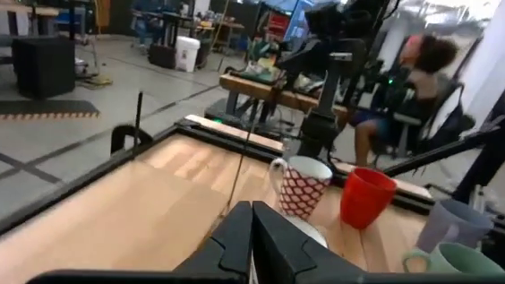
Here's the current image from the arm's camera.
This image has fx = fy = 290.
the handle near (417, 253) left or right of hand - Right.
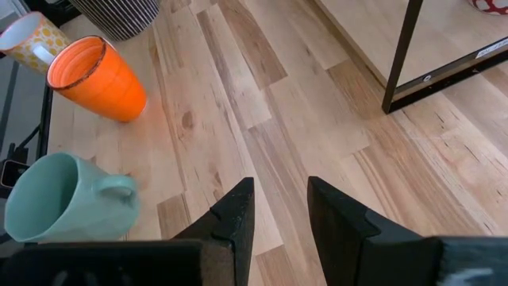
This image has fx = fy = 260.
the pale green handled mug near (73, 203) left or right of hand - Left.
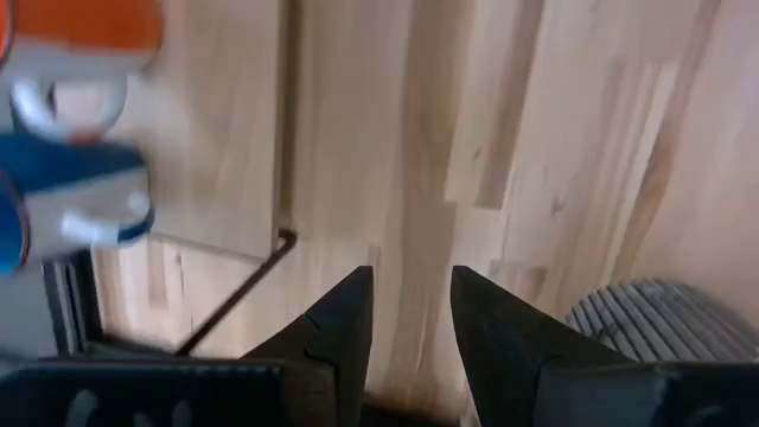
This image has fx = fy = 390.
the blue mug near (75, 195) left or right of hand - Left.
